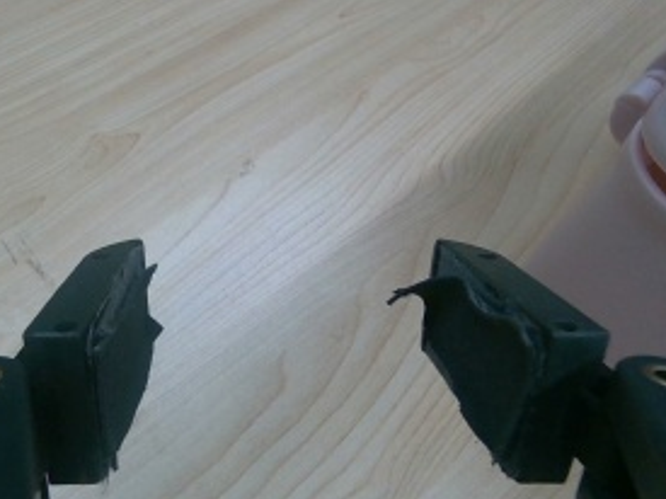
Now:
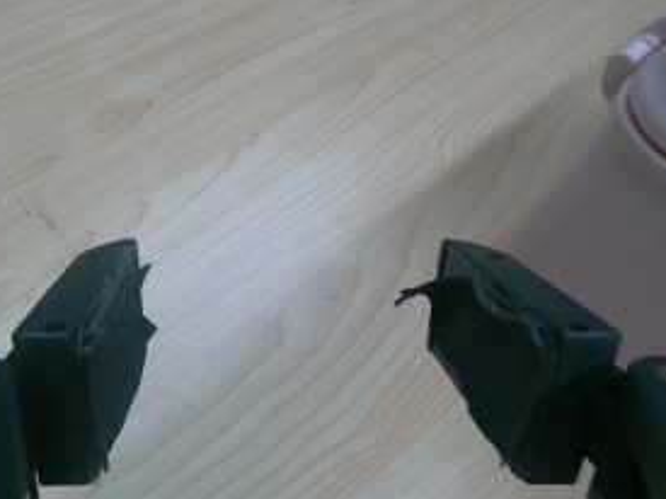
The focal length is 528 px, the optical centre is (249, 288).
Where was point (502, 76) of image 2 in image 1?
[501, 86]
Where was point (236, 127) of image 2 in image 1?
[227, 156]
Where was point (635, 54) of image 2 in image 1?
[645, 93]
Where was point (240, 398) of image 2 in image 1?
[243, 451]
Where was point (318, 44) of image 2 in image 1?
[308, 62]
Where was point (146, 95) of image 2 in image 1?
[133, 127]
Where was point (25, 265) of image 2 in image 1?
[15, 317]
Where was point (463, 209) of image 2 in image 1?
[467, 233]
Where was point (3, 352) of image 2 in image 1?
out of view
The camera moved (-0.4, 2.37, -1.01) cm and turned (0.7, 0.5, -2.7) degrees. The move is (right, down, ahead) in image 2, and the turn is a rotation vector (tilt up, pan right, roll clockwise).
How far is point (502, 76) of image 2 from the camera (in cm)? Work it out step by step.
In image 1: (501, 86)
Lens distortion: small
With the camera's turn undone = (501, 86) rotated by (-0.7, -0.5, 2.7) degrees = (503, 106)
Shift in y = 106 − 76 = 30 px
Pixels from centre = 106 − 288 = -182 px
Depth = (focal length × move down − pixels from centre × move ahead) ÷ shift = (528 × 2.37 − (-182) × (-1.01)) ÷ 30 = (1251.36 − 183.82) ÷ 30 = 1067.54 ÷ 30 = 35.6 cm
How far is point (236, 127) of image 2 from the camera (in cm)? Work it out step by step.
In image 1: (227, 156)
Lens distortion: small
With the camera's turn undone = (227, 156) rotated by (-0.7, -0.5, 2.7) degrees = (229, 162)
Shift in y = 162 − 127 = 35 px
Pixels from centre = 162 − 288 = -126 px
Depth = (focal length × move down − pixels from centre × move ahead) ÷ shift = (528 × 2.37 − (-126) × (-1.01)) ÷ 35 = (1251.36 − 127.26) ÷ 35 = 1124.1 ÷ 35 = 32.1 cm
